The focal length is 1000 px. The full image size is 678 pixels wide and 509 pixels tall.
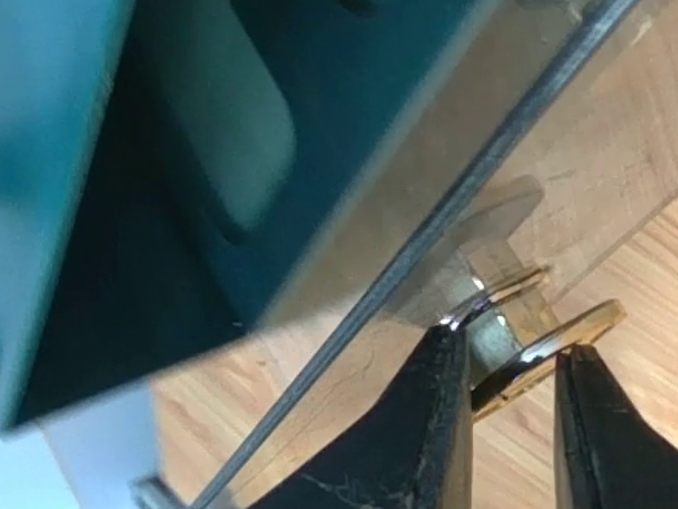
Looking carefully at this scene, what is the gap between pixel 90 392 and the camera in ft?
0.972

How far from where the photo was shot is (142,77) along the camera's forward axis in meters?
0.334

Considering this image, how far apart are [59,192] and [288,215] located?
100mm

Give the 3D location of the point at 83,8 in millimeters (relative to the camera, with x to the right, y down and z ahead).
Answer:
(-36, -36, 156)

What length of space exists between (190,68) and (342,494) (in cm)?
23.5

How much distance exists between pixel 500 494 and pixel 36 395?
0.616ft

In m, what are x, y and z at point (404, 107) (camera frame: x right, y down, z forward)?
(0.016, -0.033, 0.224)

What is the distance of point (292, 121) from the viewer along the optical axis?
266 millimetres

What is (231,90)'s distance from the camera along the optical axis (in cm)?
28.8

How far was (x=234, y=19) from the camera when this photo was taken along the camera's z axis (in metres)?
0.274

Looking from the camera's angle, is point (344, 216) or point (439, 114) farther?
point (344, 216)

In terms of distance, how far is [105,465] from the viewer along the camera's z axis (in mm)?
763

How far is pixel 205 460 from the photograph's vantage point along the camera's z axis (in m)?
0.665

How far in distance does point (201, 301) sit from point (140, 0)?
0.311ft

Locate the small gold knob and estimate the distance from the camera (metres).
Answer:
[523, 341], 0.132 metres

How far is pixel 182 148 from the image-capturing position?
12.90 inches
